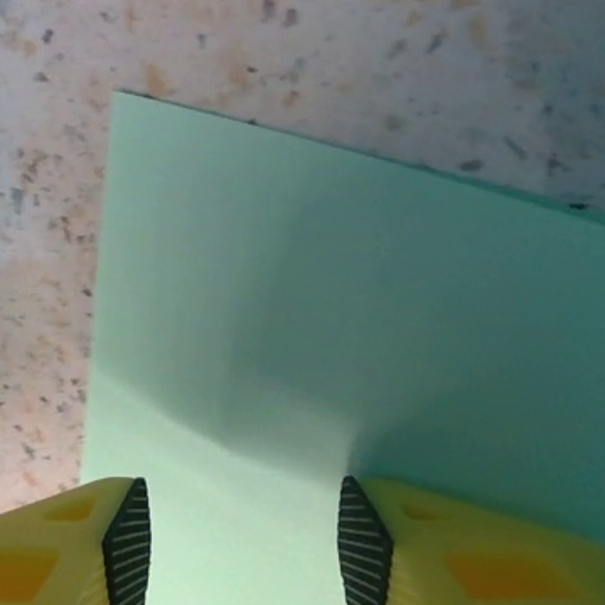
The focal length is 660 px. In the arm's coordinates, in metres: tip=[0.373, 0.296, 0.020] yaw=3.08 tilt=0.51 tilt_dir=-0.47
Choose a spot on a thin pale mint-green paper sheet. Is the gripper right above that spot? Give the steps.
Thin pale mint-green paper sheet: pixel (317, 312)
Going straight down, the gripper lands at: (271, 477)
Error right in the image ~ 0.007 m
Error up in the image ~ 0.028 m
Image right, in the arm's axes = (cos(yaw), sin(yaw)) = (cos(3.08), sin(3.08)) = (-0.998, 0.062)
Image up, in the arm's axes = (-sin(yaw), cos(yaw)) = (-0.062, -0.998)
Move = error right * image right + error up * image up = 0.007 * (-0.998, 0.062) + 0.028 * (-0.062, -0.998) = (-0.009, -0.028) m
Goal = tip + move = (0.373, 0.296) + (-0.009, -0.028) = (0.364, 0.268) m
Distance to move = sqrt((-0.009)**2 + (-0.028)**2) = 0.029 m
Lined up (within 0.02 m)? 0.029 >= 0.02, so no
